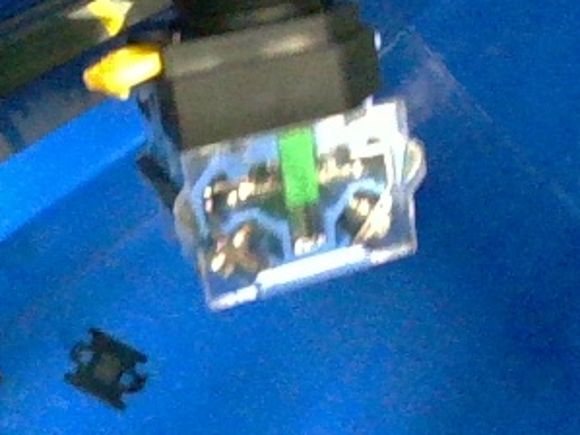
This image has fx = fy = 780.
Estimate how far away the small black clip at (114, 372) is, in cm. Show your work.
True span ~ 3.8 cm
Endpoints: (71, 350), (143, 388)
Span in pixels = sqrt((143 - 71)**2 + (388 - 350)**2) = 81 px
Depth = focal length * true span / span in pixels = 780 * 3.8 / 81 = 36.6 cm
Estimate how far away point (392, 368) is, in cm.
43.2
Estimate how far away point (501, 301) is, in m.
0.490
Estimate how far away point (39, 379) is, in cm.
34.4
